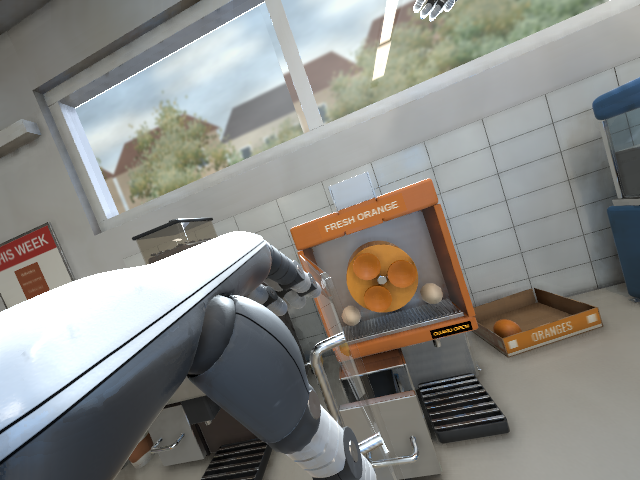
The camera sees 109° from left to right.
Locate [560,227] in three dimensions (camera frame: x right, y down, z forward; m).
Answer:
(0.846, -0.044, 0.810)

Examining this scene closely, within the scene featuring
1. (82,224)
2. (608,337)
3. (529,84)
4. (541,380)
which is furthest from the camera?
(82,224)

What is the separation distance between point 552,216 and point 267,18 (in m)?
3.761

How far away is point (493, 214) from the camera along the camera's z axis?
0.835 meters

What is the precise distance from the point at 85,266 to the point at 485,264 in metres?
1.779

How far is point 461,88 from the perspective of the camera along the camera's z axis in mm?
805

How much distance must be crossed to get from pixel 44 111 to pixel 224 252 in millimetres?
1656

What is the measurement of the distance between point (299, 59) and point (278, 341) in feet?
3.606

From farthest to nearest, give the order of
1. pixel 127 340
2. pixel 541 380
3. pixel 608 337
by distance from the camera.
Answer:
pixel 608 337
pixel 541 380
pixel 127 340

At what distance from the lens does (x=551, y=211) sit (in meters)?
0.808

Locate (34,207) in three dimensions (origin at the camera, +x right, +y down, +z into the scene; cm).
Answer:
(-139.0, -15.8, 112.1)

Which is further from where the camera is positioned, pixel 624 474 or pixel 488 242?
pixel 488 242

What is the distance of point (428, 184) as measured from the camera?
496mm

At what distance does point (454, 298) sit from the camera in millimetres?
577

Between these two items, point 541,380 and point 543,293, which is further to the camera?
point 543,293

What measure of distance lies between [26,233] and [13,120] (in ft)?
1.740

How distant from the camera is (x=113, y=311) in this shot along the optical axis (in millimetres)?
66

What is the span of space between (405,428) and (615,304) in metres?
0.818

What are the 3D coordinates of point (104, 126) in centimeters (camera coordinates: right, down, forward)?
(-321.0, -169.1, 343.0)

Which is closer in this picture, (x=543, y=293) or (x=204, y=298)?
(x=204, y=298)

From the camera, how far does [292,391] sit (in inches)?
4.11

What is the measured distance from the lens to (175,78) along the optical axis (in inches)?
125.53

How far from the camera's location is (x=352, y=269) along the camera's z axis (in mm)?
563
